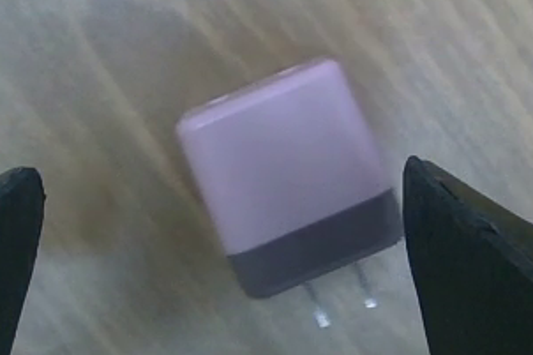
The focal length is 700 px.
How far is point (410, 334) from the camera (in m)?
0.187
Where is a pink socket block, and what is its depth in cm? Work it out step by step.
Pixel: (283, 152)
Opposite edges: (254, 85), (330, 270)
Size in the image = √((330 - 254)² + (270 - 85)²) = 200 px
Actual size ≈ 4.5 cm
Distance = focal length × actual size / size in the image = 700 × 4.5 / 200 = 15.8 cm
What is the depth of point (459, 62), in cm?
18.0
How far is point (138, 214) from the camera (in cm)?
18.1
